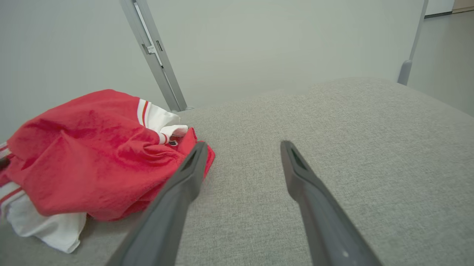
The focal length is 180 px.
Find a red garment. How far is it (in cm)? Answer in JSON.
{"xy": [93, 167], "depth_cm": 16.8}
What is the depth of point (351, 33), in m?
0.654
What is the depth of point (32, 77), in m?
0.639
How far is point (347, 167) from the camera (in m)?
0.205
